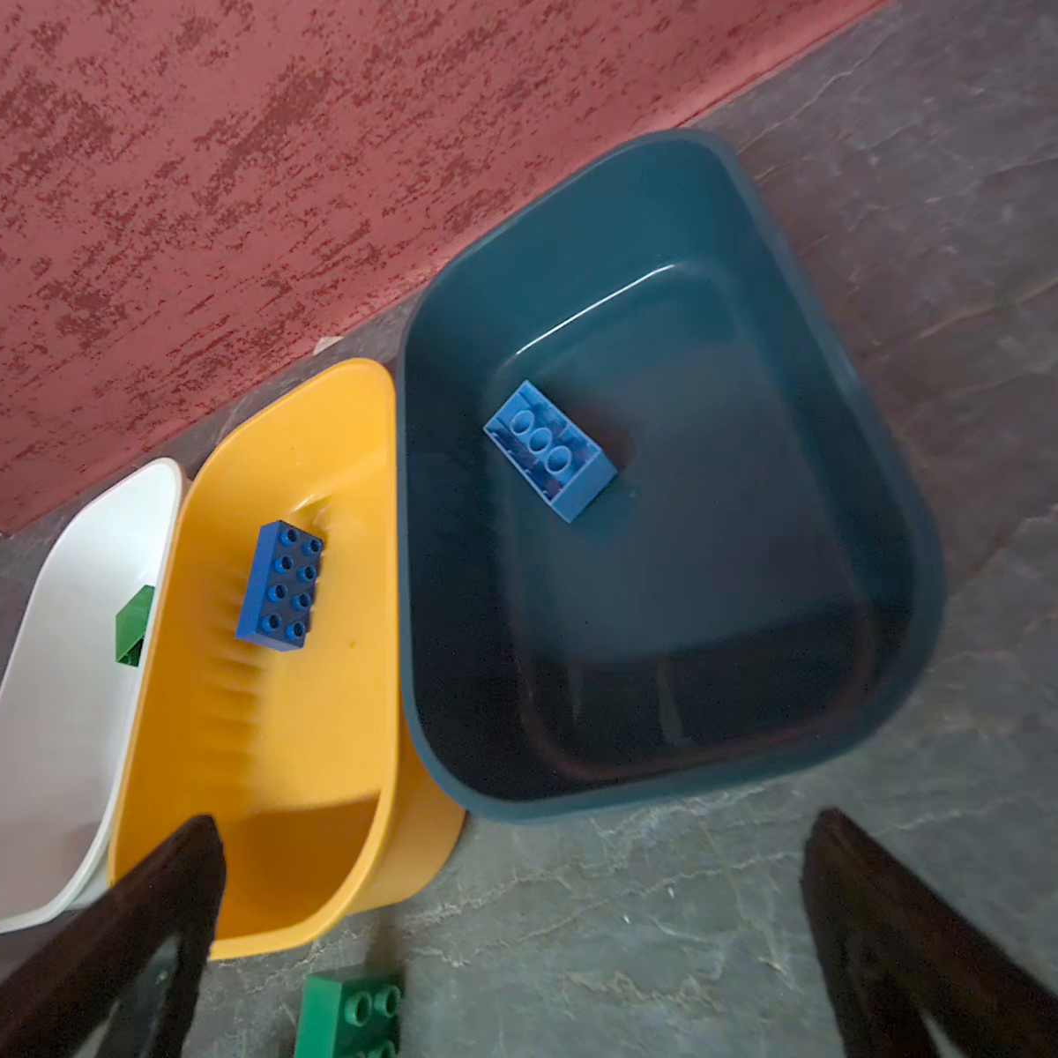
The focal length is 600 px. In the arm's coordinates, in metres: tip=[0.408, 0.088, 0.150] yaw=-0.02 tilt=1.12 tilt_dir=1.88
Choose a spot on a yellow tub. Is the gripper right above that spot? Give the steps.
Yellow tub: at (271, 740)
Going straight down, the gripper lands at: (733, 875)
Offset right in the image: about -0.232 m
Offset up in the image: about 0.066 m
Image right, in the arm's axes = (cos(yaw), sin(yaw)) = (cos(-0.02), sin(-0.02)) = (1.000, -0.020)
Image up, in the arm's axes = (-sin(yaw), cos(yaw)) = (0.020, 1.000)
Move = offset right * image right + offset up * image up = -0.232 * (1.000, -0.020) + 0.066 * (0.020, 1.000) = (-0.231, 0.071) m
New position = tip + move = (0.408, 0.088) + (-0.231, 0.071) = (0.177, 0.159) m
Length of the move = sqrt((-0.231)^2 + 0.071^2) = 0.242 m
Lined up (within 0.02 m)? 0.242 >= 0.02, so no
